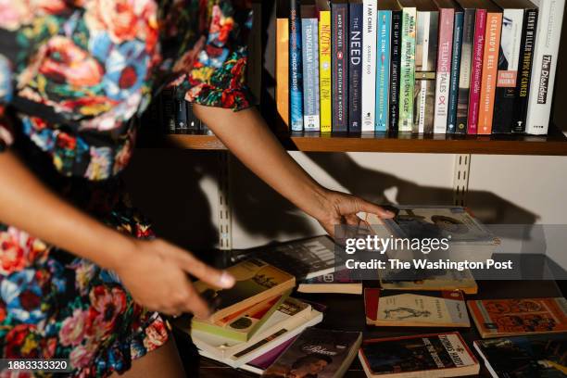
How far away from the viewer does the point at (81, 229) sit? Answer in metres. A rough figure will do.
About 1.08 m from the camera.
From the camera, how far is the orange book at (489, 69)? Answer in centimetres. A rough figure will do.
It's roughly 154 cm from the lens.
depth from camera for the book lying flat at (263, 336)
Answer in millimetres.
Approximately 1517 mm.
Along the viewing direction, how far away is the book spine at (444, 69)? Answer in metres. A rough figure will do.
About 1.55 m.
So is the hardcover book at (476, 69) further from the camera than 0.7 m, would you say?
Yes
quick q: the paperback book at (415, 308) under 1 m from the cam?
No
